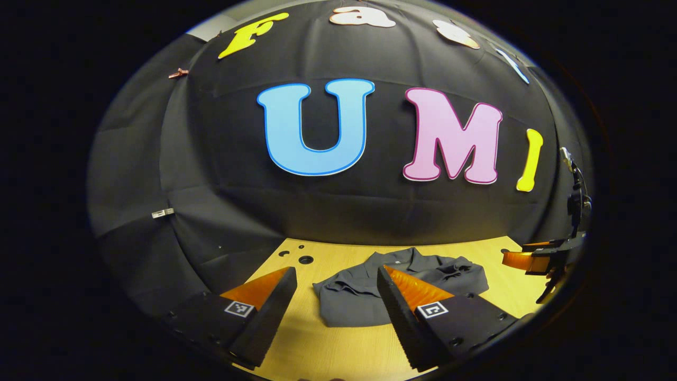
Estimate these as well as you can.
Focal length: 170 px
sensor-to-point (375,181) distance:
18.6 inches
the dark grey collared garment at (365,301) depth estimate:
13.2 inches
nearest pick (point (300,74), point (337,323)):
point (337,323)
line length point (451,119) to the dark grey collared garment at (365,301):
23.0 inches
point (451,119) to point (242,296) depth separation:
10.3 inches
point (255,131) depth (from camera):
17.9 inches
